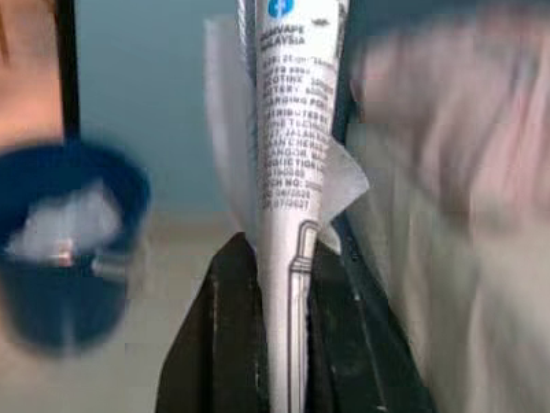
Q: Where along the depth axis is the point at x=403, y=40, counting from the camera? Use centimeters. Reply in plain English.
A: 89.7 cm from the camera.
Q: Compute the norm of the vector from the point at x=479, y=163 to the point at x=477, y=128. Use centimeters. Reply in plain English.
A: Just about 4.9 cm.
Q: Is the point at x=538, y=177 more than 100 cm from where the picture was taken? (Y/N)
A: N
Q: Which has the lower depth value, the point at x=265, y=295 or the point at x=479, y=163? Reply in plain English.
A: Closer: the point at x=265, y=295
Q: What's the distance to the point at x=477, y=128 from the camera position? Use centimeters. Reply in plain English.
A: It's 69.2 cm away.
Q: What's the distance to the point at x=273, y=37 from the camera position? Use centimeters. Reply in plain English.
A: 8.7 cm or so.
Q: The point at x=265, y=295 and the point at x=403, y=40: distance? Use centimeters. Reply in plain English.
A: Best guess: 88.6 cm.
